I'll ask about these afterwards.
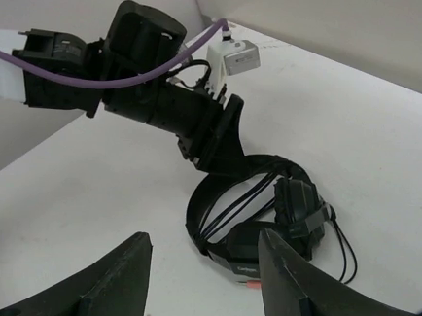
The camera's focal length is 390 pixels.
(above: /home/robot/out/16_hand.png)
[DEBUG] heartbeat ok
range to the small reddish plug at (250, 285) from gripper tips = 12.6 inches.
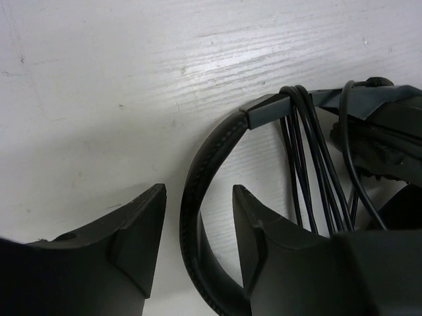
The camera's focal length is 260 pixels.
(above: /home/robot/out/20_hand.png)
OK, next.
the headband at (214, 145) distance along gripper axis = 0.5 inches.
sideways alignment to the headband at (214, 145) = Right by 0.3 inches.
